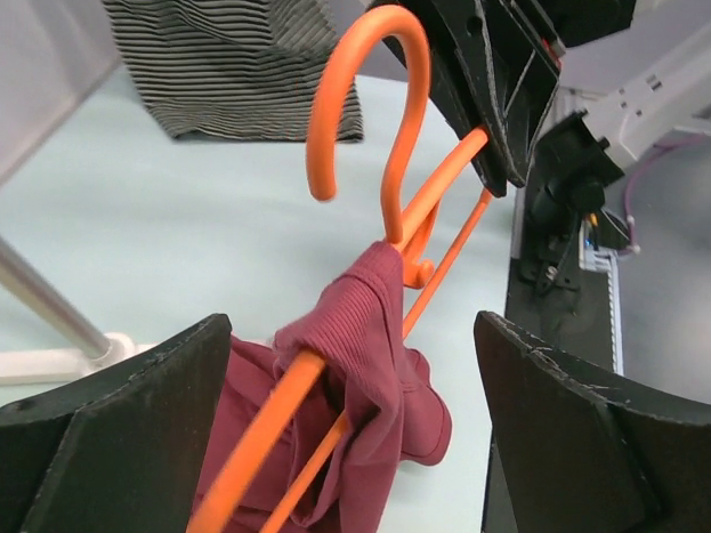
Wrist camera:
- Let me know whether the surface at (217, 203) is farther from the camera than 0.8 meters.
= No.
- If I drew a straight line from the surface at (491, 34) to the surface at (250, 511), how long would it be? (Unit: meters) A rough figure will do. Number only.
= 0.39
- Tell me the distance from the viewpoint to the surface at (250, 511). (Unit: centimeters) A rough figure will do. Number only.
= 36
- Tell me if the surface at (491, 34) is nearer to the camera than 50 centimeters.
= Yes.
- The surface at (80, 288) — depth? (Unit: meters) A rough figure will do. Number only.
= 0.53
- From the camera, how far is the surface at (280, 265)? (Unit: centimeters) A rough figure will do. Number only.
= 55
